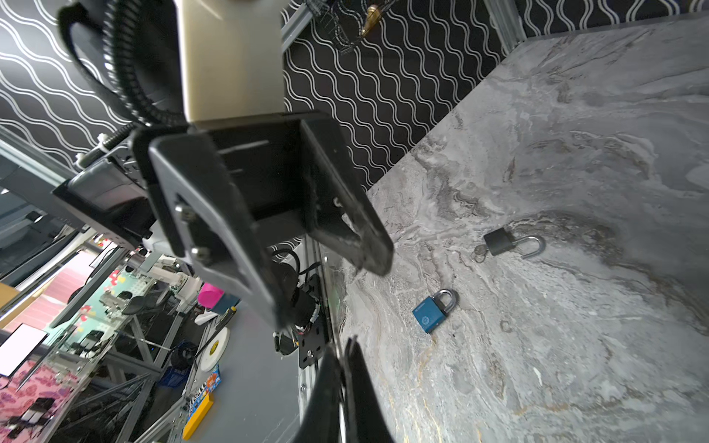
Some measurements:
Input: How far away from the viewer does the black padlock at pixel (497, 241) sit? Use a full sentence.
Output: Along the camera's viewing axis, the black padlock at pixel (497, 241) is 34.2 cm out.
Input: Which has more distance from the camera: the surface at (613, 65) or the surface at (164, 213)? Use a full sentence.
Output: Of the surface at (164, 213) and the surface at (613, 65), the one farther from the camera is the surface at (613, 65).
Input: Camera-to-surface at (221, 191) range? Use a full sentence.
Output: The range from the camera to the surface at (221, 191) is 8.7 cm.
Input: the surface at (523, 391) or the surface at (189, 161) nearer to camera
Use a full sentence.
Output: The nearer to the camera, of the surface at (523, 391) and the surface at (189, 161), is the surface at (189, 161).
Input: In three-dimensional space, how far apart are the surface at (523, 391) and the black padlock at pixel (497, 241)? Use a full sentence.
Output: The real-world distance between the surface at (523, 391) and the black padlock at pixel (497, 241) is approximately 16.6 cm.
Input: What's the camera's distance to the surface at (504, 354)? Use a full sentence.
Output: From the lens, the surface at (504, 354) is about 27.3 cm away.
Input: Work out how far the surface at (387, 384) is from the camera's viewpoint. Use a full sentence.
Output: The range from the camera to the surface at (387, 384) is 34.3 cm.
